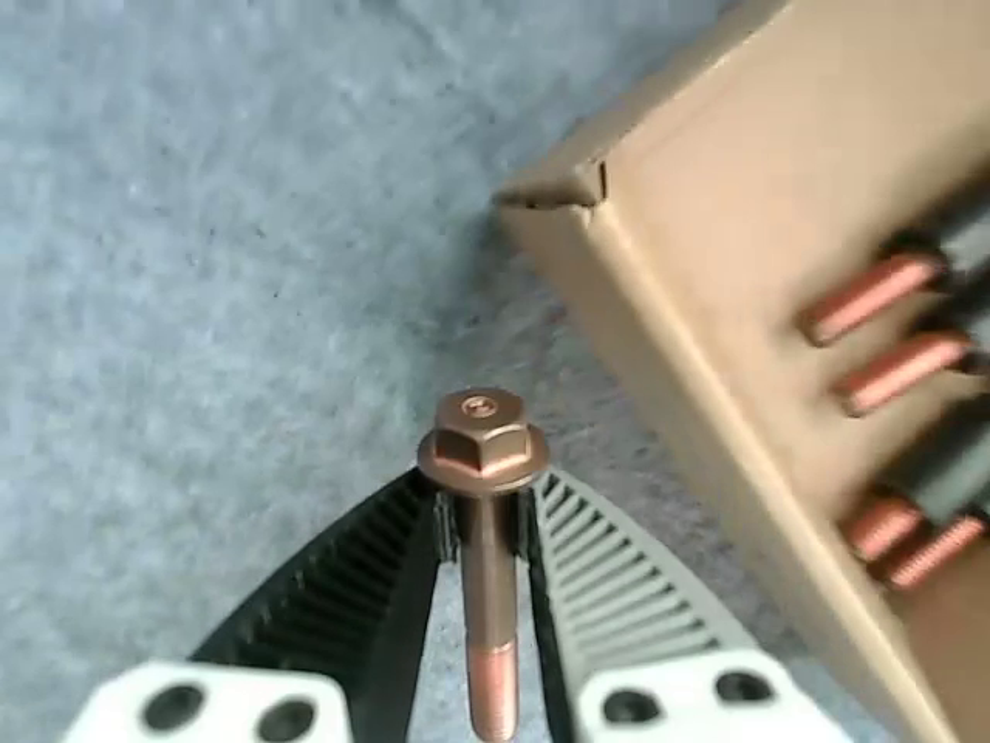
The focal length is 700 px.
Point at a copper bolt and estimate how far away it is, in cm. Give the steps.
Position in the image: (902, 274)
Opposite edges: (804, 334), (932, 255)
Size in pixels = √((932 − 804)² + (334 − 255)²) = 150 px
Real size ≈ 3.2 cm
Distance from the camera = focal length × real size ÷ size in pixels = 700 × 3.2 ÷ 150 = 14.9 cm
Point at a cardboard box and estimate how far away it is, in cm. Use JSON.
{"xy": [747, 178], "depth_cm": 15.2}
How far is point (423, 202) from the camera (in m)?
0.142
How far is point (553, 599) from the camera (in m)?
0.090
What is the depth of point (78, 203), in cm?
12.9
